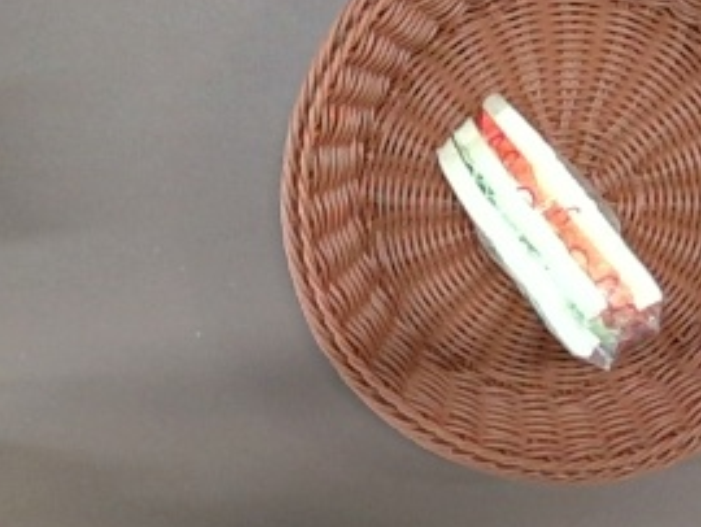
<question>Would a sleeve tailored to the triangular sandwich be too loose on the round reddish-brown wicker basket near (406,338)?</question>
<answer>no</answer>
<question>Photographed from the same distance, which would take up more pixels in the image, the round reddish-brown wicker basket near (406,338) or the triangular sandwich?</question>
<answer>the round reddish-brown wicker basket</answer>
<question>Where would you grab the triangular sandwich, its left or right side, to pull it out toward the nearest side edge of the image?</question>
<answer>right</answer>
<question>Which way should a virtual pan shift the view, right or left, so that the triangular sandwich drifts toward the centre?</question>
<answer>right</answer>
